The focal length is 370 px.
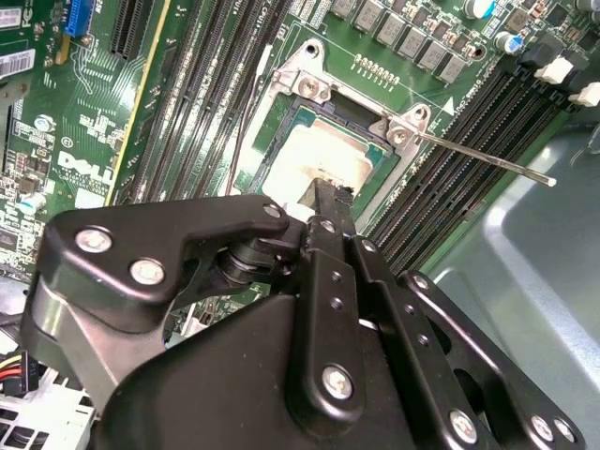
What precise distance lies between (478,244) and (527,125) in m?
0.062

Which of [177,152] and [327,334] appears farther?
[177,152]

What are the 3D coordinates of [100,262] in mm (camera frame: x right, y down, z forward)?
(-35, 7, 65)

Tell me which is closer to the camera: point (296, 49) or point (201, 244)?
point (201, 244)

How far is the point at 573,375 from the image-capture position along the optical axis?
0.421ft

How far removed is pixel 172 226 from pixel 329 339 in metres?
0.043

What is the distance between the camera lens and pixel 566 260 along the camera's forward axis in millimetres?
151

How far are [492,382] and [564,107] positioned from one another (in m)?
0.126

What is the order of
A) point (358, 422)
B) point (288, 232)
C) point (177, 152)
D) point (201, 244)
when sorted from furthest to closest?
point (177, 152) → point (288, 232) → point (201, 244) → point (358, 422)

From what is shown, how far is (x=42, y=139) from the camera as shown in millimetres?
170

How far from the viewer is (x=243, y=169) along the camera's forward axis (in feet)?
0.586

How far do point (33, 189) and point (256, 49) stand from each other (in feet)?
0.424

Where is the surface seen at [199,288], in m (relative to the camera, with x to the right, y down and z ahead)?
(-0.028, 0.018, 0.104)

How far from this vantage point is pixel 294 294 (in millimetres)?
98

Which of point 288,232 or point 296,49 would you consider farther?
point 296,49

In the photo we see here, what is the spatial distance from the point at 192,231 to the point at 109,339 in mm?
30

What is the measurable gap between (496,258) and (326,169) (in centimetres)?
9.4

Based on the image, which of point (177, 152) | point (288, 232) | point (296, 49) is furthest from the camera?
point (177, 152)

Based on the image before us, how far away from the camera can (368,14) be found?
5.47 inches

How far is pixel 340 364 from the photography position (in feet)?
0.219

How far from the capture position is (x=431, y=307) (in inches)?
4.34

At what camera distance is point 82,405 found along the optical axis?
0.241m

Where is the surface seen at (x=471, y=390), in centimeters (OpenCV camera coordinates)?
(4.6, 4.5, 9.8)
